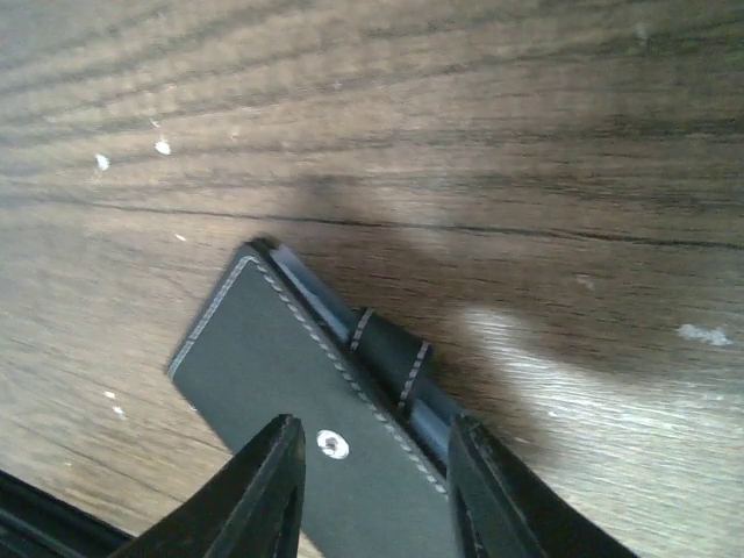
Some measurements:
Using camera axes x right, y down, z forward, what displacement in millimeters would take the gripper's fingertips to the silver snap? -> (-11, 9, 23)
